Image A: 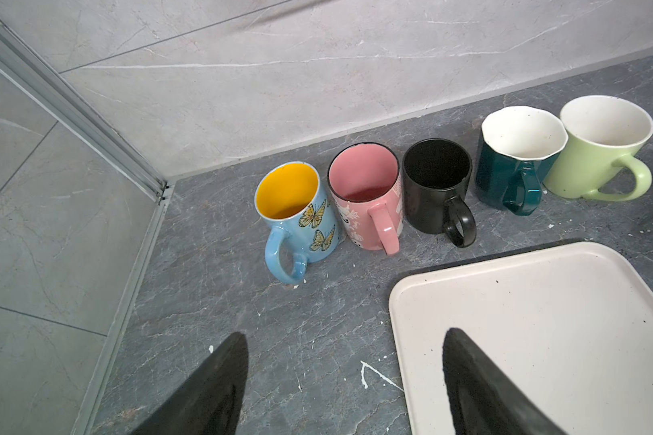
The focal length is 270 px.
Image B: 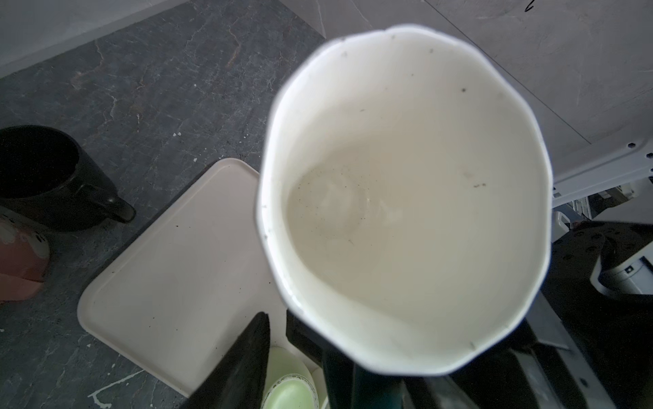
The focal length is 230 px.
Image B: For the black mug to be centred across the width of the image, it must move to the right.
